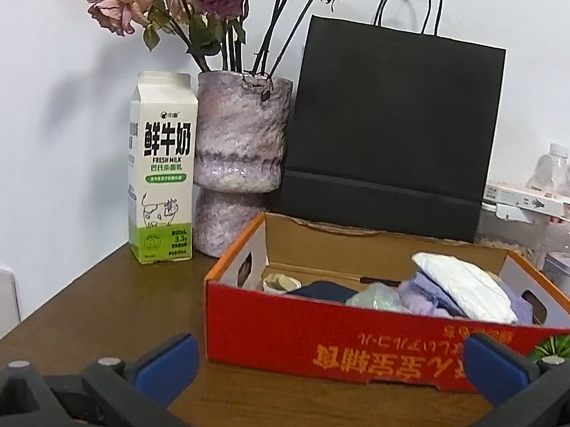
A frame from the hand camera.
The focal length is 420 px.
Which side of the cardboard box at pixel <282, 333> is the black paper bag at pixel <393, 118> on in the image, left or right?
right

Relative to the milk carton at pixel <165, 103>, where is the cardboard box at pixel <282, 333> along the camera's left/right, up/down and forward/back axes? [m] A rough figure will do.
right 0.16, down 0.23, back 0.14

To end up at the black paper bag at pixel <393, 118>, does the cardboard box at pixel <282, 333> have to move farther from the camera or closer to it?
farther

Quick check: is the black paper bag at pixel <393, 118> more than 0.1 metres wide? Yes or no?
yes

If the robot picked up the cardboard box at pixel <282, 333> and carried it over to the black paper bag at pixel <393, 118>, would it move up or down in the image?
up

